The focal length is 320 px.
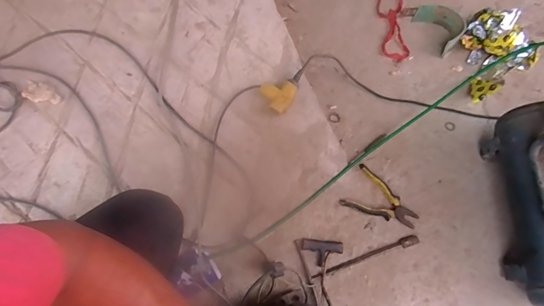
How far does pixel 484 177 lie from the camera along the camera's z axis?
2.820 ft

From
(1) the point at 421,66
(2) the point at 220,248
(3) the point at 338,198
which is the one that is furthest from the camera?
(1) the point at 421,66

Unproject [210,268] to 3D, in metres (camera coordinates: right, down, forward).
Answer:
(-0.136, 0.255, 0.712)

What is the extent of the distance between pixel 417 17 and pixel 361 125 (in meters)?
0.45

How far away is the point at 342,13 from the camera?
1084 millimetres

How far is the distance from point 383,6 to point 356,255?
81.8cm

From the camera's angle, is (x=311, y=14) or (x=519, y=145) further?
(x=311, y=14)

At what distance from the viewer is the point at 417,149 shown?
34.79 inches

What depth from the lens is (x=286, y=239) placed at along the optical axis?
2.478 feet

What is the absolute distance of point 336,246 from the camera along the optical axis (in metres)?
0.76

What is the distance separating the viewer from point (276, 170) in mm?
807

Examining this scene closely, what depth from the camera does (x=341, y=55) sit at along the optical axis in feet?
3.31

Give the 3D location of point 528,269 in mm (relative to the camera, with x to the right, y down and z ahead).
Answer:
(552, 252, 695)

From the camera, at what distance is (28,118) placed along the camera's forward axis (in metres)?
0.76

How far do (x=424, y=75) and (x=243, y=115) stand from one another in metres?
0.58

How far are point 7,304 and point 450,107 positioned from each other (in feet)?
3.43

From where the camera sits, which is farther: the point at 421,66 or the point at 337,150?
the point at 421,66

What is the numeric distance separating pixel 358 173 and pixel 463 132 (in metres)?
0.36

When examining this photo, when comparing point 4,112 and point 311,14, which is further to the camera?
point 311,14

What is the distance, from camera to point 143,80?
2.668 feet

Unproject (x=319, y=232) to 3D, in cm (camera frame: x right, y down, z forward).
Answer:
(11.5, 19.3, 77.6)

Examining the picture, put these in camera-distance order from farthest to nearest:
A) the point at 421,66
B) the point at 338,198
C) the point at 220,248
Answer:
the point at 421,66 > the point at 338,198 > the point at 220,248

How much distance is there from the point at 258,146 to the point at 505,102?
0.77m
